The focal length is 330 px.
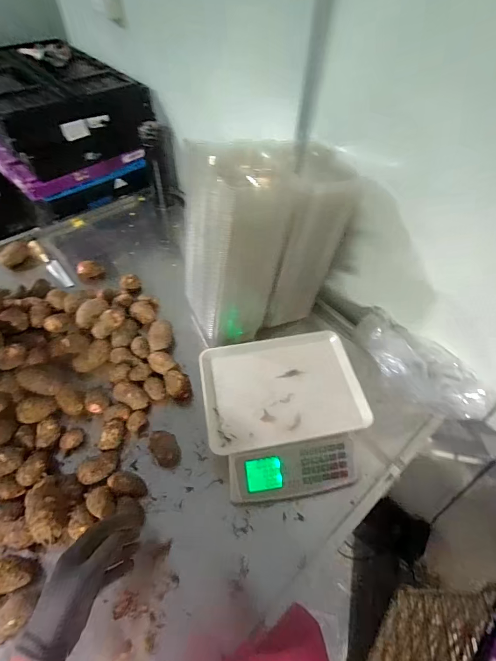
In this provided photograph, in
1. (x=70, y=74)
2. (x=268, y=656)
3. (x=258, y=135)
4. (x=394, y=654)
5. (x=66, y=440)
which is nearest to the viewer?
(x=268, y=656)

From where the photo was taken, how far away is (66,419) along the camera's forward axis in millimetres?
656

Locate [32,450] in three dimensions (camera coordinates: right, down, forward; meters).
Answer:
(-0.392, 0.218, 0.607)

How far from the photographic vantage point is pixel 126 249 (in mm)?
1141

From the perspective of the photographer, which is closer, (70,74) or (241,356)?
(241,356)

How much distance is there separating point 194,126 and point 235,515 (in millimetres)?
920

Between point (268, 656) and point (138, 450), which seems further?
point (138, 450)

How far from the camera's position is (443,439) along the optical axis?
0.76 metres

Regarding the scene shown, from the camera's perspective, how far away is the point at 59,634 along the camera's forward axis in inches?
13.04

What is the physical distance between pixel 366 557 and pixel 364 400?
89.7 cm

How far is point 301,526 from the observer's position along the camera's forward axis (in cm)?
55.4

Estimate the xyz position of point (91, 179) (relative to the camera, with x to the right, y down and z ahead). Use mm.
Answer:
(-465, -449, 989)

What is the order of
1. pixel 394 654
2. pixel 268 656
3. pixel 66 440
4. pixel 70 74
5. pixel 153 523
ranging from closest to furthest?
pixel 268 656 → pixel 153 523 → pixel 66 440 → pixel 394 654 → pixel 70 74

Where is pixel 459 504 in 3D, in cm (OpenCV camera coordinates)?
(67.6, 55.6, 106.5)

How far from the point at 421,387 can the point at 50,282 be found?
89.1 cm

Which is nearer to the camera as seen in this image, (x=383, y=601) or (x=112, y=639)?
(x=112, y=639)

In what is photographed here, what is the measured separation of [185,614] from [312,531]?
223mm

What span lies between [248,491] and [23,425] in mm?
425

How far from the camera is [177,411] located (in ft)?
2.17

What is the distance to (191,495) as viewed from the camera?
1.895 ft

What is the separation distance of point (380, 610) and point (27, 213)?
6.743 ft

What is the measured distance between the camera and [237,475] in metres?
0.55

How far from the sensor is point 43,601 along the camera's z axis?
36.0cm
